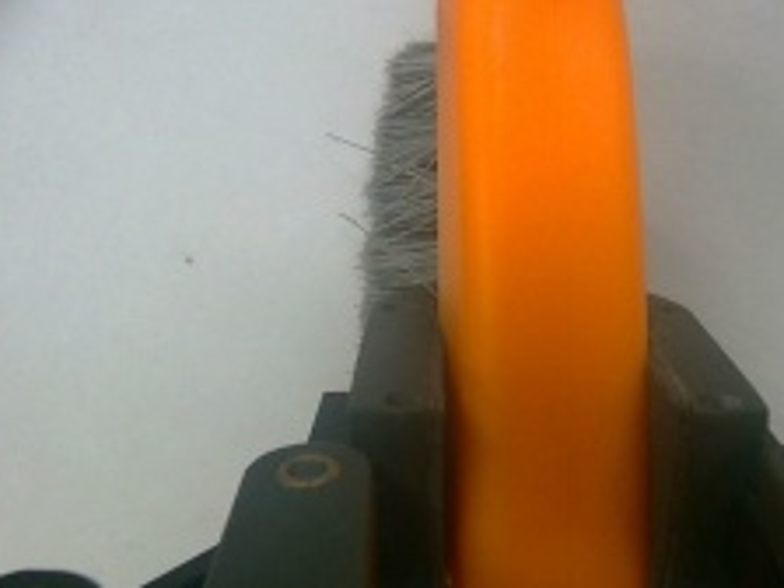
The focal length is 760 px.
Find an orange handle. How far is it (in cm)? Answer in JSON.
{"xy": [537, 169], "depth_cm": 8.0}
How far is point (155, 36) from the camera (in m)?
0.179
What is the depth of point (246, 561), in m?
0.059
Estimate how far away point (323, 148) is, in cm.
15.9
